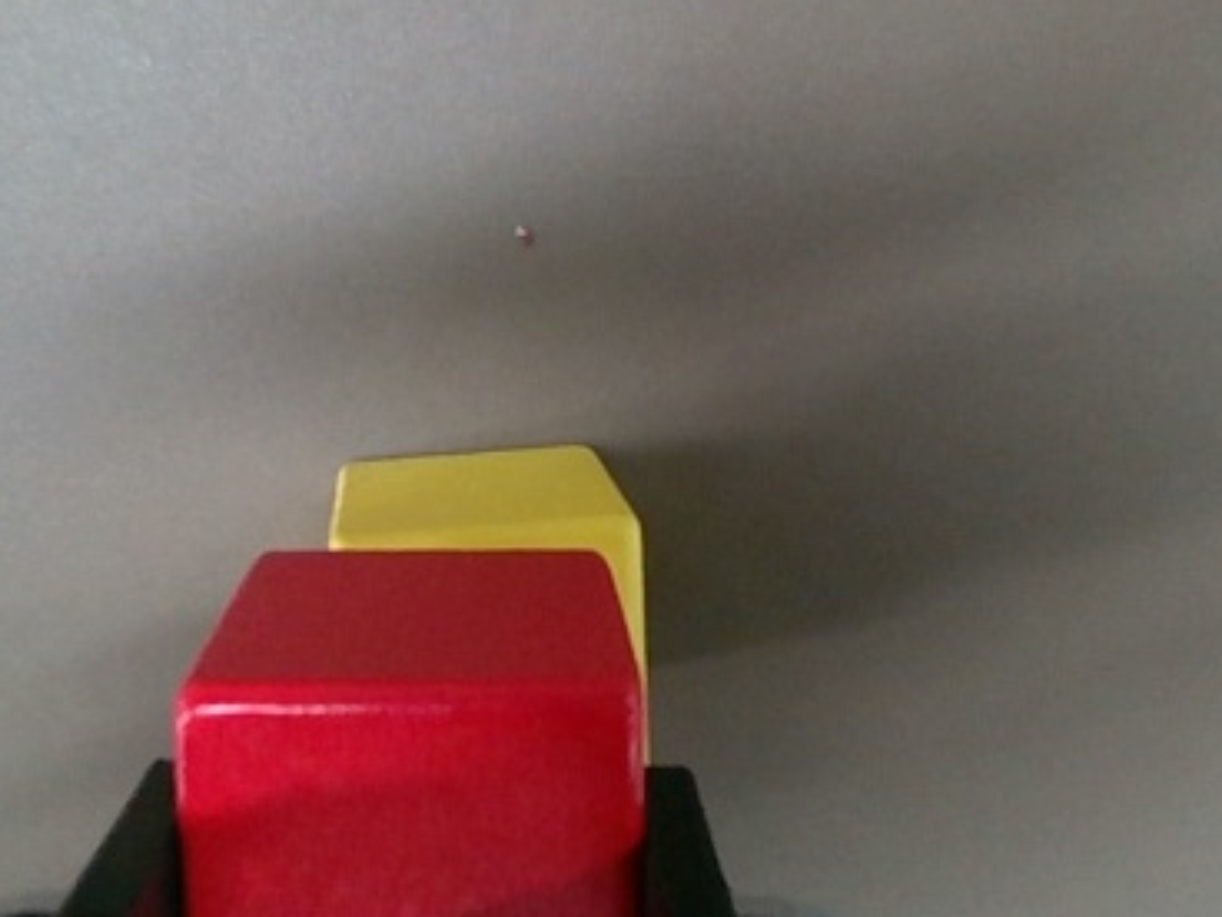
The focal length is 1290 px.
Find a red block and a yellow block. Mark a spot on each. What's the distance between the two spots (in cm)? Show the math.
Red block: pixel (410, 729), depth ≈ 13.7 cm
Yellow block: pixel (513, 496), depth ≈ 21.8 cm
Offset in the image plane ≈ 1.9 cm
Depth offset = 21.8 − 13.7 = 8.1 cm
Straight-line distance = √(offset in the image plane² + depth offset²) = √(1.9² + 8.1²) = 8.3 cm
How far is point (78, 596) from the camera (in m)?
0.248
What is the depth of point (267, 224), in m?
0.238
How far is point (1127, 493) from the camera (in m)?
0.263
